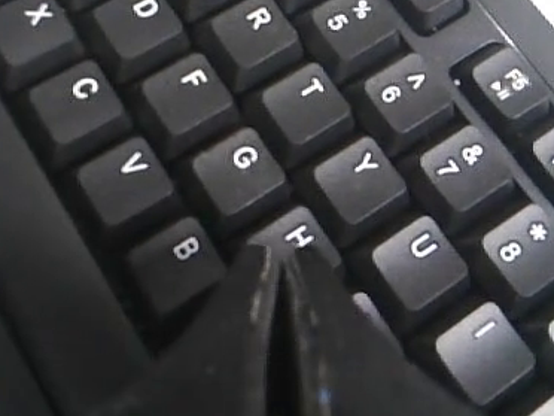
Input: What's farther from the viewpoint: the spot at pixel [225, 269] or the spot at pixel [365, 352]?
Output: the spot at pixel [225, 269]
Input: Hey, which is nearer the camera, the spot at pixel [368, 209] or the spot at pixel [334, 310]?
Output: the spot at pixel [334, 310]
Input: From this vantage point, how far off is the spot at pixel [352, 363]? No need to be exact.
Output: 8 cm
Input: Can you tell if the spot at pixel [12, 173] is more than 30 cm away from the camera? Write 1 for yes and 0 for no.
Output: 0
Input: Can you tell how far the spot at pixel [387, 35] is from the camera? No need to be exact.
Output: 15 cm
